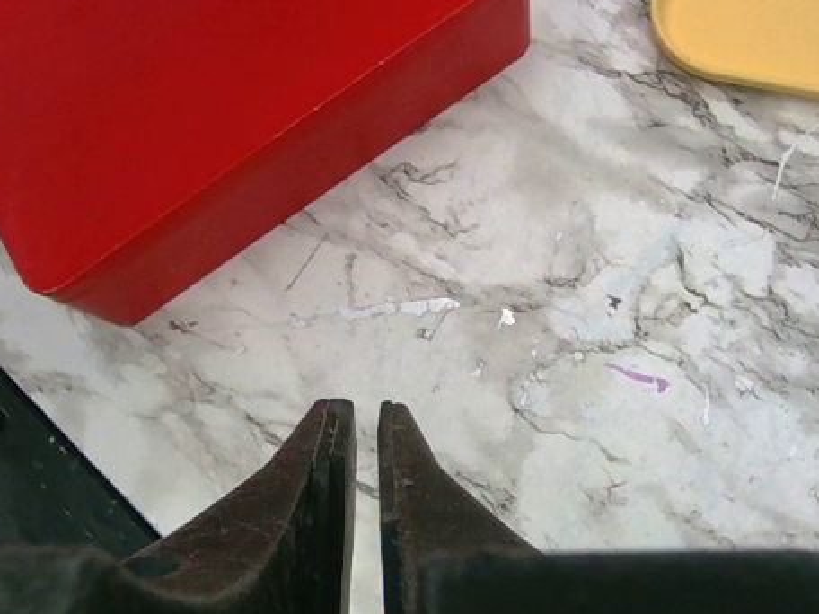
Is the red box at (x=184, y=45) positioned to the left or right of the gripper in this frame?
For the red box at (x=184, y=45), it's left.
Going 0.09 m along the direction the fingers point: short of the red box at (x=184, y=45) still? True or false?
True
